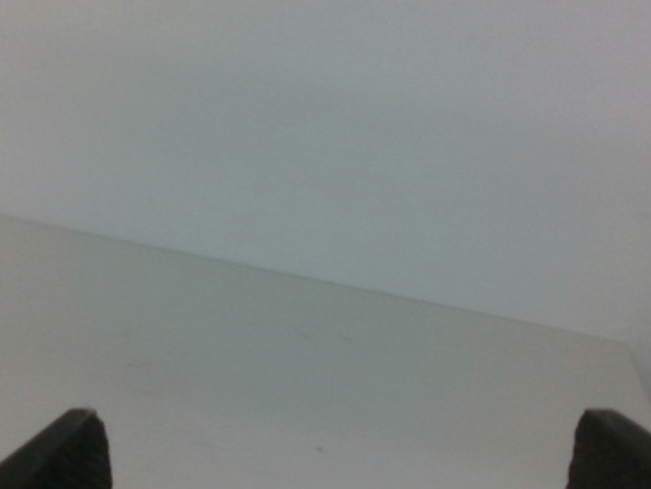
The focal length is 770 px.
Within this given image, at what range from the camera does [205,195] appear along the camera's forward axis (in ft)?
2.10

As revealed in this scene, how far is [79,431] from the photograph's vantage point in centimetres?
10.4

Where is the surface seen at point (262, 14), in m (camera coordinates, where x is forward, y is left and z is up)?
(0.573, 0.047, 0.170)

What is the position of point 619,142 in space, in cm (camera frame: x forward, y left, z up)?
(58.9, -21.9, 7.6)

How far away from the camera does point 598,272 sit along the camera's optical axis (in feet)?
2.08

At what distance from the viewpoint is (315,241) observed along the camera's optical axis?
64.7cm

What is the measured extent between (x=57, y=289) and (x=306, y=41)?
0.27 metres

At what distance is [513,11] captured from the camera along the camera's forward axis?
1.830 feet

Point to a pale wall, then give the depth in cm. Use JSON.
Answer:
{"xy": [304, 100], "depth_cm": 59.6}

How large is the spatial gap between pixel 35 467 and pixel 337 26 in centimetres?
51.6

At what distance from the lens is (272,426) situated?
0.48 metres

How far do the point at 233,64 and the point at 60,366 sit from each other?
25.7 cm

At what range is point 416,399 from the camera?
536 millimetres

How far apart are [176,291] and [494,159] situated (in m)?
0.27

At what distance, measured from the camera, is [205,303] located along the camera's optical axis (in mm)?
601

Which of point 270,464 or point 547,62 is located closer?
point 270,464

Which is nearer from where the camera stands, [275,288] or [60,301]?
[60,301]

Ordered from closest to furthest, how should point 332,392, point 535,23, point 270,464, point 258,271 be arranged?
point 270,464, point 332,392, point 535,23, point 258,271
